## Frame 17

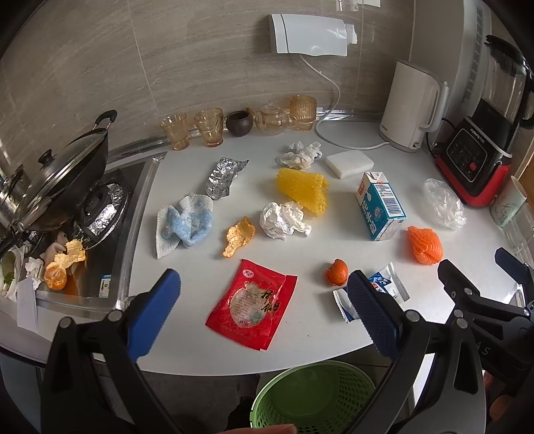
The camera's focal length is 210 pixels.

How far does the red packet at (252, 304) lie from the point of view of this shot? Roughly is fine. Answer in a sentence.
Seen from the camera, the red packet at (252, 304) lies at a depth of 27 centimeters.

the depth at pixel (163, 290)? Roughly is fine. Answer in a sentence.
By my estimate, pixel (163, 290) is 9 centimeters from the camera.

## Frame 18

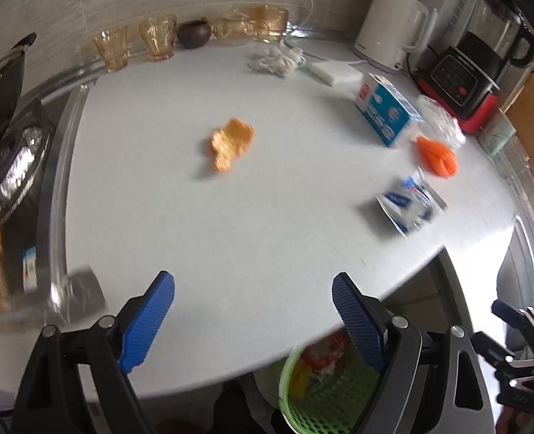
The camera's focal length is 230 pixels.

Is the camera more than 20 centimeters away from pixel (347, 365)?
Yes

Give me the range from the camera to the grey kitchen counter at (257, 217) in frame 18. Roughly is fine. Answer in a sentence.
The range from the camera to the grey kitchen counter at (257, 217) in frame 18 is 21 centimeters.

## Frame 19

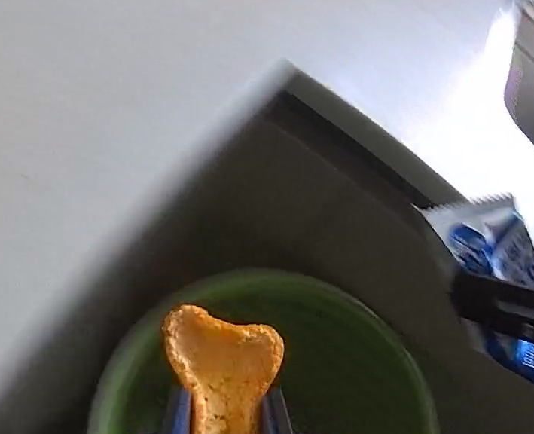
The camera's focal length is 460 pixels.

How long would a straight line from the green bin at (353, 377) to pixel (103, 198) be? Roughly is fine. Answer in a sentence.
As the crow flies, the green bin at (353, 377) to pixel (103, 198) is 33 centimeters.

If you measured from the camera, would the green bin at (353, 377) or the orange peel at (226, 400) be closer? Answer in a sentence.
Checking the green bin at (353, 377) against the orange peel at (226, 400), the one with less depth is the orange peel.

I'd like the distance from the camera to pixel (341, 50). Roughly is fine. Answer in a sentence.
The distance between the lens and pixel (341, 50) is 27 centimeters.

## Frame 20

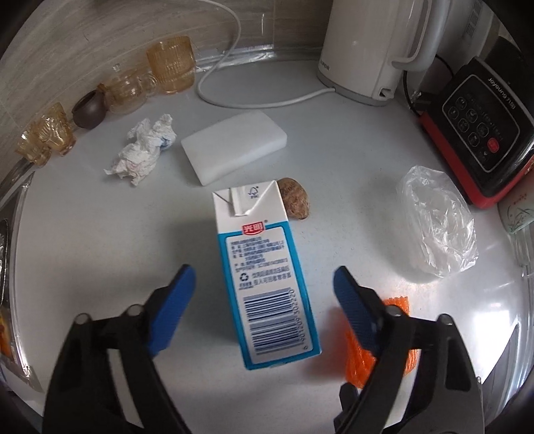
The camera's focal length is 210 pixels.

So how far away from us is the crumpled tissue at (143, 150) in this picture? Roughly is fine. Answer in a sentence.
The photo places the crumpled tissue at (143, 150) at a depth of 19 centimeters.

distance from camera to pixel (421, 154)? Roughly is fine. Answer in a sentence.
Seen from the camera, pixel (421, 154) lies at a depth of 23 centimeters.

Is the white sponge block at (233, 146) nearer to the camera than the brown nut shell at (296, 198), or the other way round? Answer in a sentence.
Between the brown nut shell at (296, 198) and the white sponge block at (233, 146), the lens is nearest to the brown nut shell.

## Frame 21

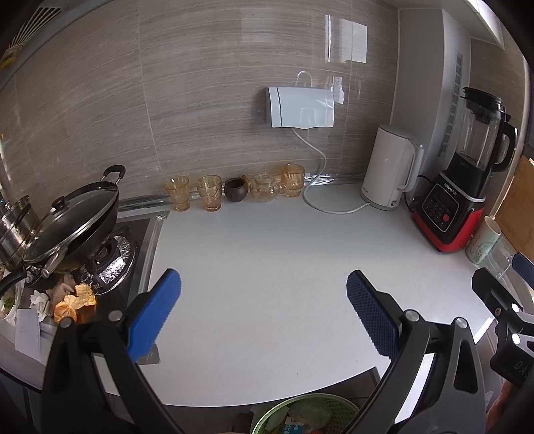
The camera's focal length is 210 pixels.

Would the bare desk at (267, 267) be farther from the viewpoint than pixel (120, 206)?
No

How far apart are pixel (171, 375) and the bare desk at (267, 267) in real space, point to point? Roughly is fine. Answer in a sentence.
Pixel (171, 375) and the bare desk at (267, 267) sit about 30 centimeters from each other.

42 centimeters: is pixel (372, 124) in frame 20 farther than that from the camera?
No

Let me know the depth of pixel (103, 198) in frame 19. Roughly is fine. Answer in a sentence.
Along the camera's viewing axis, pixel (103, 198) in frame 19 is 17 centimeters out.

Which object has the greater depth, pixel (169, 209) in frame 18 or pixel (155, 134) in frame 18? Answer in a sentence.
Comparing how far pixel (169, 209) in frame 18 and pixel (155, 134) in frame 18 are from the camera, the farther is pixel (155, 134) in frame 18.

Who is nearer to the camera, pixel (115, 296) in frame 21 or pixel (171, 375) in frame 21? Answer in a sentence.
Of pixel (115, 296) in frame 21 and pixel (171, 375) in frame 21, the shallower in depth is pixel (171, 375) in frame 21.

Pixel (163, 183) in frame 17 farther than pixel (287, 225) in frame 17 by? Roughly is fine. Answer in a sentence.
Seen from the camera, pixel (163, 183) in frame 17 lies further off than pixel (287, 225) in frame 17 by about 12 centimeters.

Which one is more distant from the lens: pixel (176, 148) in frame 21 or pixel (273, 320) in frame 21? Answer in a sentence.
Of the pair pixel (176, 148) in frame 21 and pixel (273, 320) in frame 21, the one farther out is pixel (176, 148) in frame 21.

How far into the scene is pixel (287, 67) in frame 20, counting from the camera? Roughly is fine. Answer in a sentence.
Pixel (287, 67) in frame 20 appears at a camera distance of 31 centimeters.

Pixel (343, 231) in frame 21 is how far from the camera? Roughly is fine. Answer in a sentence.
The estimated depth of pixel (343, 231) in frame 21 from the camera is 53 centimeters.

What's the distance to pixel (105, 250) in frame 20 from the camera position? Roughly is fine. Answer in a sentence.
The z-distance from the camera to pixel (105, 250) in frame 20 is 17 centimeters.

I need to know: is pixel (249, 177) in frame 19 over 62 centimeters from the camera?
No

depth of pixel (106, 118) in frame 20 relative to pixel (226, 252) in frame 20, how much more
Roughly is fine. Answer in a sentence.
The distance from the camera to pixel (106, 118) in frame 20 minus the distance to pixel (226, 252) in frame 20 comes out to 16 centimeters.

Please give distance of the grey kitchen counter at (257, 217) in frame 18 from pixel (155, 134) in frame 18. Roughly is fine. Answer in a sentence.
In the real scene, the grey kitchen counter at (257, 217) in frame 18 and pixel (155, 134) in frame 18 are separated by 17 centimeters, point to point.

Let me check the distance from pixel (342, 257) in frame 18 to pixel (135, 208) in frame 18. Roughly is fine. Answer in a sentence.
The direct distance between pixel (342, 257) in frame 18 and pixel (135, 208) in frame 18 works out to 21 centimeters.

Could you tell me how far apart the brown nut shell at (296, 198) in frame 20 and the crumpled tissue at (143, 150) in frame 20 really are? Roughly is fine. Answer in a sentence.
The straight-line distance between the brown nut shell at (296, 198) in frame 20 and the crumpled tissue at (143, 150) in frame 20 is 17 centimeters.

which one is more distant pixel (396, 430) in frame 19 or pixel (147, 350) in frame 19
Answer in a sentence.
Ranking pixel (396, 430) in frame 19 and pixel (147, 350) in frame 19 by depth, the farther comes out as pixel (396, 430) in frame 19.

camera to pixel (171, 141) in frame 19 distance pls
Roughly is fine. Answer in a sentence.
The photo places pixel (171, 141) in frame 19 at a depth of 20 centimeters.

